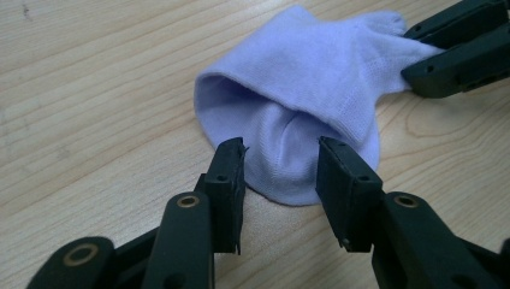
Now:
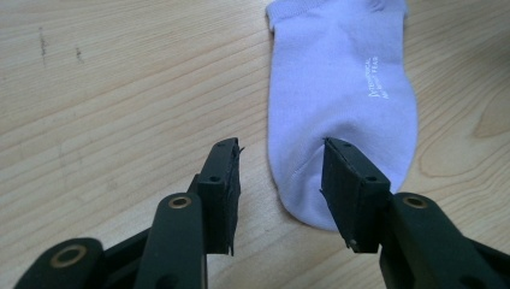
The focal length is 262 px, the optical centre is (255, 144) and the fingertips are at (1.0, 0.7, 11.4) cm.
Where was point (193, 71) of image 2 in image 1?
[157, 29]
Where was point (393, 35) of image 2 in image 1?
out of view
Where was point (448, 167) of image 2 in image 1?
[436, 127]
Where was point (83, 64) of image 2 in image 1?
[31, 22]
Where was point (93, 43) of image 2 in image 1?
[43, 0]
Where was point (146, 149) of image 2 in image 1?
[103, 114]
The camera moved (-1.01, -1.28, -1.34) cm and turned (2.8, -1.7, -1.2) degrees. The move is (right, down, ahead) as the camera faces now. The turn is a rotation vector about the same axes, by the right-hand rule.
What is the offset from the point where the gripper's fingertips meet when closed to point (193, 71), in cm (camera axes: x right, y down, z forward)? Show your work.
Match in image 1: (157, 29)
Lens distortion: small
Corrected for the turn = (157, 29) rotated by (-2.8, 1.7, 1.2) degrees = (170, 43)
Disparity in y = 43 - 71 = -28 px
Pixels from centre = 43 - 144 = -101 px
Depth = (focal length × move down - pixels from centre × move ahead) / disparity = (262 × (-1.28) - (-101) × (-1.34)) / (-28) = (-335.36 - 135.34) / (-28) = -470.7 / (-28) = 16.8 cm
Right of the camera = (x - centre x) × depth / focal length = (193 - 255) × 16.8 / 262 = -4.0 cm
Down from the camera = (y - centre y) × depth / focal length = (71 - 144) × 16.8 / 262 = -4.7 cm
From the fingertips = (right, down, depth) - fingertips = (-4.0, -4.7, 16.8) - (1.0, 0.7, 11.4) = (-5.0, -5.4, 5.4) cm
Between the fingers? no
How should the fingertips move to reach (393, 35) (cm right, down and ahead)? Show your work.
Match in image 1: out of view, so can't triangulate
Depth ≈ 16.7 cm
Right of the camera = (x - centre x) × depth / focal length = (393 - 255) × 16.7 / 262 = 8.8 cm
Down from the camera = (y - centre y) × depth / focal length = (35 - 144) × 16.7 / 262 = -6.9 cm
From the fingertips = (right, down, depth) - fingertips = (8.8, -6.9, 16.7) - (1.0, 0.7, 11.4) = (7.8, -7.6, 5.3) cm
Between the fingers? no
